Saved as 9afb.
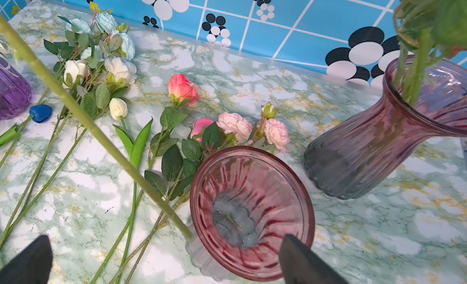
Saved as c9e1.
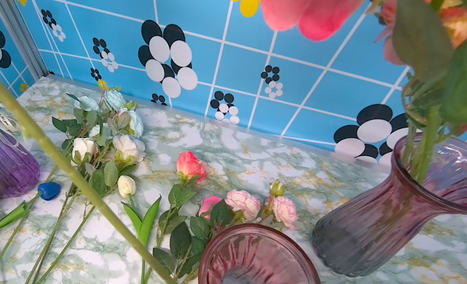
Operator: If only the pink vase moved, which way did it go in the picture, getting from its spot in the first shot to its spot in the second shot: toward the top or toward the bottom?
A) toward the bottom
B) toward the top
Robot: A
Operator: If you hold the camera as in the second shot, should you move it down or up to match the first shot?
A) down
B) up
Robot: A
